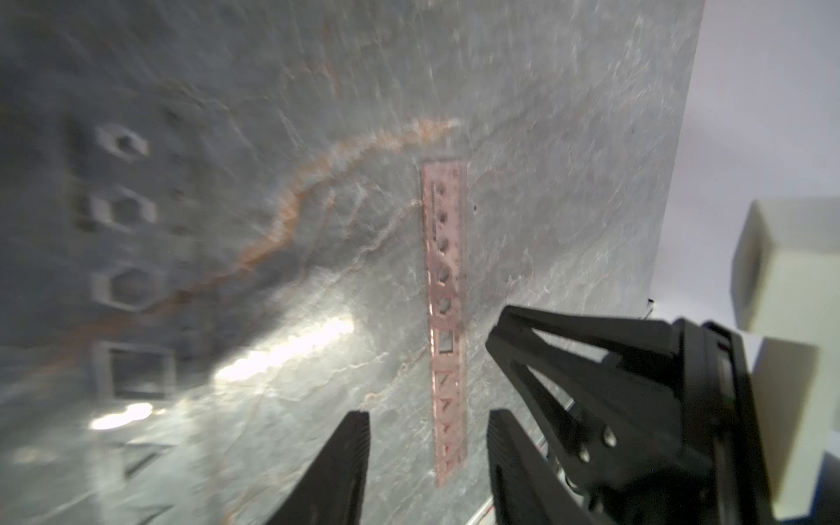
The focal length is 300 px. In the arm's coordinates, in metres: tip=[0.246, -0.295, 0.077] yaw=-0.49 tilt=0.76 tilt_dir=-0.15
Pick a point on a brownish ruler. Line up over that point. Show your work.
Brownish ruler: at (446, 291)
Spot straight below the gripper: (340, 352)
Gap right in the picture ~ 0.067 m
Gap up in the picture ~ 0.012 m
Picture right, in the arm's axes = (cos(yaw), sin(yaw)) = (cos(-0.49), sin(-0.49)) = (0.882, -0.471)
Picture up, in the arm's axes = (-sin(yaw), cos(yaw)) = (0.471, 0.882)
Move = gap right * picture right + gap up * picture up = 0.067 * (0.882, -0.471) + 0.012 * (0.471, 0.882) = (0.065, -0.021) m
Target = tip + move = (0.246, -0.295) + (0.065, -0.021) = (0.311, -0.316) m
Length of the move = sqrt(0.065**2 + (-0.021)**2) = 0.068 m
Lined up before moving (within 0.02 m)? 0.068 >= 0.02, so no
